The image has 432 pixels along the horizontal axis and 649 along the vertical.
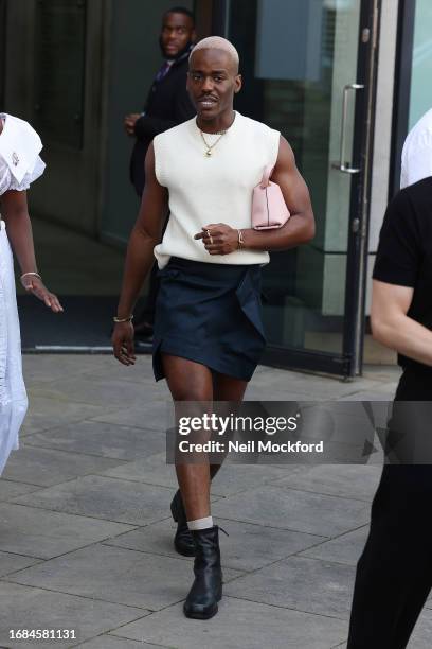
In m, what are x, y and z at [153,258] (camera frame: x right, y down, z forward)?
(-0.22, -0.23, 7.72)

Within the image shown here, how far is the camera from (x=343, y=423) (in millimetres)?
10931

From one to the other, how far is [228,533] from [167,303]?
116cm

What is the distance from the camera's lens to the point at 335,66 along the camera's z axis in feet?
40.6

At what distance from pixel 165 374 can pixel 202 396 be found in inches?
8.9

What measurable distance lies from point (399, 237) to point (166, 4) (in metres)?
13.9

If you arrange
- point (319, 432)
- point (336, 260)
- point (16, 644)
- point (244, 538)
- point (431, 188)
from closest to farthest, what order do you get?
point (431, 188) → point (16, 644) → point (244, 538) → point (319, 432) → point (336, 260)

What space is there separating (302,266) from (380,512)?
23.9 feet

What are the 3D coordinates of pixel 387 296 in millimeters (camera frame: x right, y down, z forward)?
(409, -67, 5310)

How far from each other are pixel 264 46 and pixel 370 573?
23.8ft

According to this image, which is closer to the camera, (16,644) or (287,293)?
(16,644)

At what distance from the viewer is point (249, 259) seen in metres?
7.32

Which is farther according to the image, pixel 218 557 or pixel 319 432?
pixel 319 432

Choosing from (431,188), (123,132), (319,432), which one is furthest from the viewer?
(123,132)

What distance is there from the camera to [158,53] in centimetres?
1892

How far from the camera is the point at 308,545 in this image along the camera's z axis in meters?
7.99

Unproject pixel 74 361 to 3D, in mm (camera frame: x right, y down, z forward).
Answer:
(-814, 210, 12768)

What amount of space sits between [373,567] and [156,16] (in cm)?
1400

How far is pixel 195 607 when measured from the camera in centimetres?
687

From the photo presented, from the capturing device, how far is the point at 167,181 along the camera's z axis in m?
7.39

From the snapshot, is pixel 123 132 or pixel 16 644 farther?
pixel 123 132

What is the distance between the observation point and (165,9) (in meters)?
18.9

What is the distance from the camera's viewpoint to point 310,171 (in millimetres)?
12587
